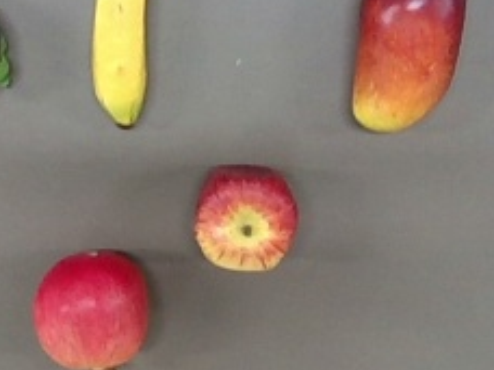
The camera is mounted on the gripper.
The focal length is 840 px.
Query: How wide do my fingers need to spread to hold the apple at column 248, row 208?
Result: About 6.4 cm.
